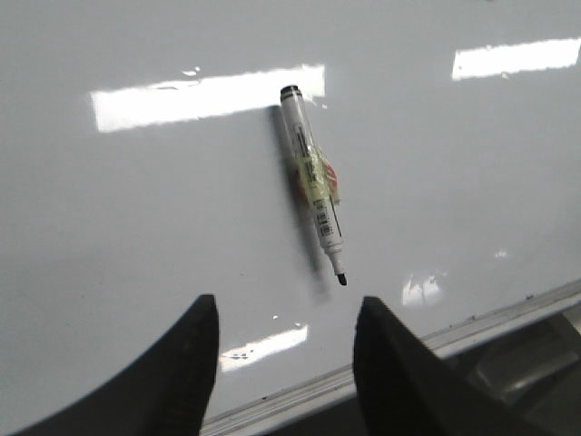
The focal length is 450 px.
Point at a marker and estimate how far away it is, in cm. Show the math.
Location: (310, 158)
Opposite edges: (289, 86), (343, 284)
Apparent size = √((343 - 289)² + (284 - 86)²) = 205 px
Physical size ≈ 14.0 cm
Depth = focal length · physical size / apparent size = 450 · 14.0 / 205 = 30.7 cm
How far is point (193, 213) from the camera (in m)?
0.279
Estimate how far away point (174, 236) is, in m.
0.272
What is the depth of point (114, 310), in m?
0.253
